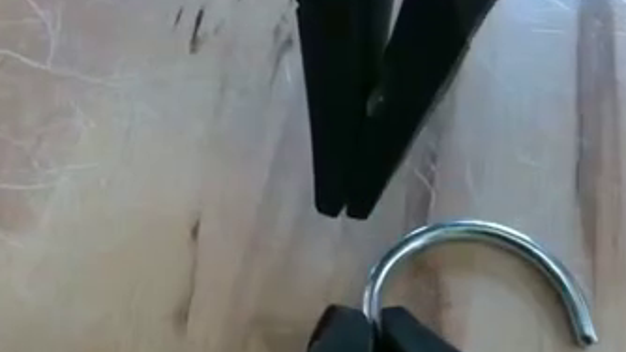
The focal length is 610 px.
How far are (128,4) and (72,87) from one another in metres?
0.02

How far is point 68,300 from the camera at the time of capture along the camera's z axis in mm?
82

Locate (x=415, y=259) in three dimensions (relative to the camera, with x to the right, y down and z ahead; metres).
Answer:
(0.014, 0.012, 0.084)

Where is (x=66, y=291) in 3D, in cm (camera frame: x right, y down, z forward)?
(-3.4, 1.6, 8.2)

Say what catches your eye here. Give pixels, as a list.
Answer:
- silver hook [484,233]

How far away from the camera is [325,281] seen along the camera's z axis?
3.24 inches

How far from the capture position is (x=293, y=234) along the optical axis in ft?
0.28

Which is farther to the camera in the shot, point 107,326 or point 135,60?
point 135,60

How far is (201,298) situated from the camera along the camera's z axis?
0.267 feet

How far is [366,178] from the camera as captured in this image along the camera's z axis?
90mm

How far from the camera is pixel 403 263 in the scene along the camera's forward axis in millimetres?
83

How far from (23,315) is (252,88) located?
0.156ft

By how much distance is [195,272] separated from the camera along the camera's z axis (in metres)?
0.08

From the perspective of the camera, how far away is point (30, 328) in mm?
80

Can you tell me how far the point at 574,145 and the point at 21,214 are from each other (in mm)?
82

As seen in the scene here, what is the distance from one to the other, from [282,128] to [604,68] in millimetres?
51
